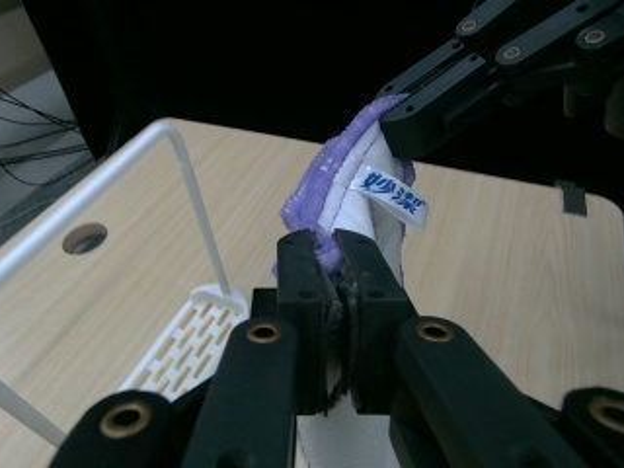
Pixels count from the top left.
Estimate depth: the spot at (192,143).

Around 22.6 inches.

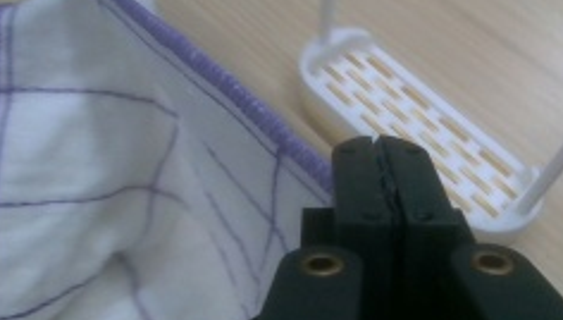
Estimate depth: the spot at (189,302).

Around 10.0 inches.

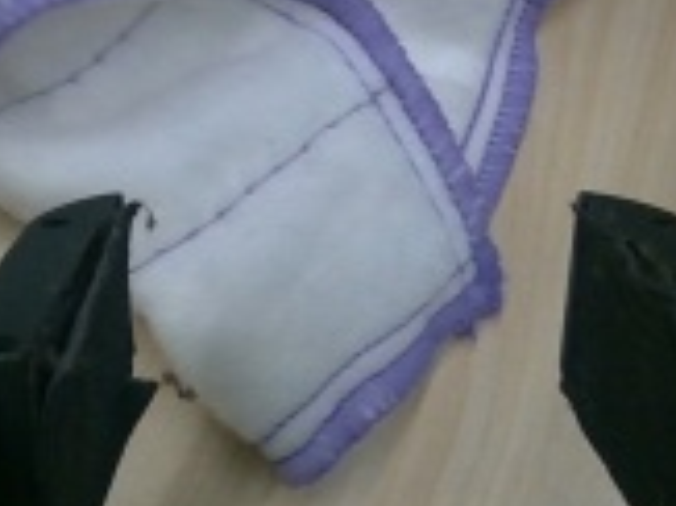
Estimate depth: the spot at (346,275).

Around 6.2 inches.

